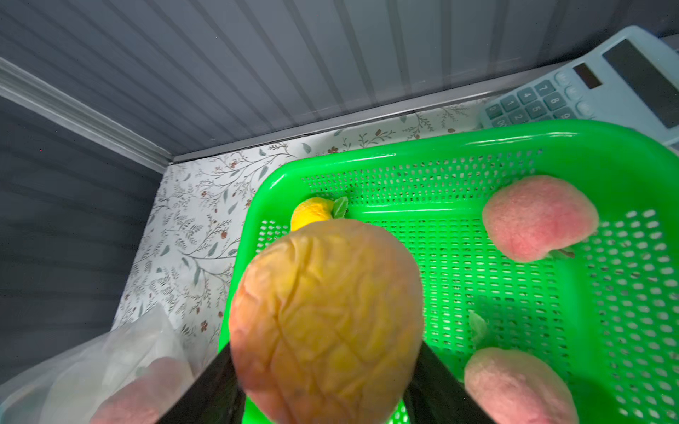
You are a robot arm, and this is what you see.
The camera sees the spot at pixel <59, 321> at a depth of 46.6 cm.
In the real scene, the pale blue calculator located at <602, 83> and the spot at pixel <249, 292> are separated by 38.0 cm, point to point.
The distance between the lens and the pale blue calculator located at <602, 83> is 25.6 cm.
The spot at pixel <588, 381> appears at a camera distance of 21.1 cm.
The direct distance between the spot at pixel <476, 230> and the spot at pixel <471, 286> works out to 5.8 cm.
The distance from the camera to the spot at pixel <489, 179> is 24.3 cm.
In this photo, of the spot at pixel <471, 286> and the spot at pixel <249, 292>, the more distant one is the spot at pixel <471, 286>.
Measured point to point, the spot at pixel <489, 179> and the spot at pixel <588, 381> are 17.7 cm apart.
